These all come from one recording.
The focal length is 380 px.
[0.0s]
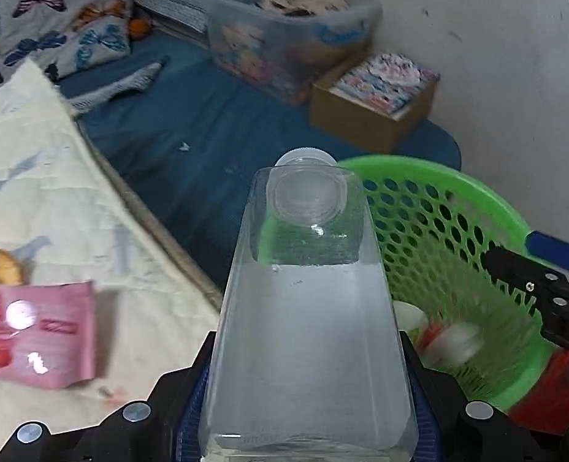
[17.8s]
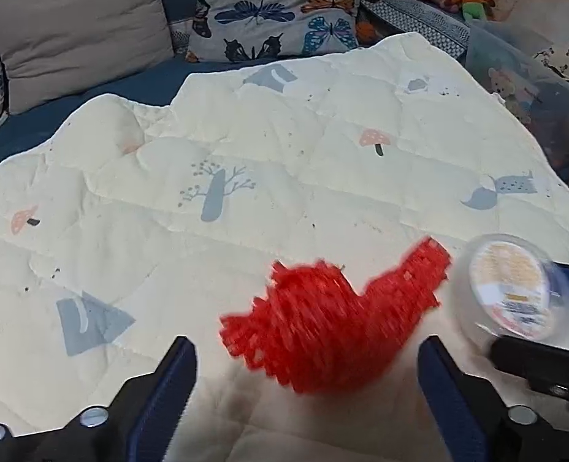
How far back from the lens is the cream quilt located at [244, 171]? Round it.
26 centimeters
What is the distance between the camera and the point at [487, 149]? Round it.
29 centimeters
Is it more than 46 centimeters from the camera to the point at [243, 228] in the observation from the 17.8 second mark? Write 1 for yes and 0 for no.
0
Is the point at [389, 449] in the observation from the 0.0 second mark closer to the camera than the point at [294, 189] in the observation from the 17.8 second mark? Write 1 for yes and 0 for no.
1
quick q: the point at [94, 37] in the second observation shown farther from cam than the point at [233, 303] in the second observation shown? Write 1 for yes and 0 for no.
1
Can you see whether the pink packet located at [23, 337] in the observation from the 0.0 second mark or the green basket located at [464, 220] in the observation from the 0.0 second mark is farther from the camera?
the green basket
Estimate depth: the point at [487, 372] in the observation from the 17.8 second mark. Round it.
16 centimeters
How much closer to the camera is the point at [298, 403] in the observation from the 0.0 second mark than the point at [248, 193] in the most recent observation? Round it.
17 centimeters
